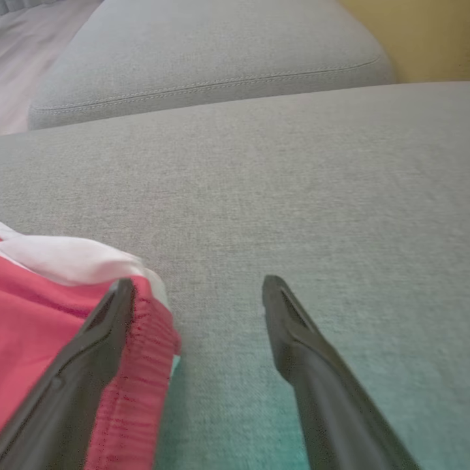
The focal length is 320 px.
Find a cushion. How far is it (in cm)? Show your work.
Position in the image: (162, 54)
Edges: (52, 67), (363, 26)
Size in pixels = √((363 − 52)² + (67 − 26)²) = 314 px
Physical size ≈ 49.1 cm
Distance from the camera = focal length × physical size ÷ size in pixels = 320 × 49.1 ÷ 314 = 50.0 cm
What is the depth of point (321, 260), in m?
0.16
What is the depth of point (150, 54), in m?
0.47
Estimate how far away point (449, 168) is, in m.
0.20
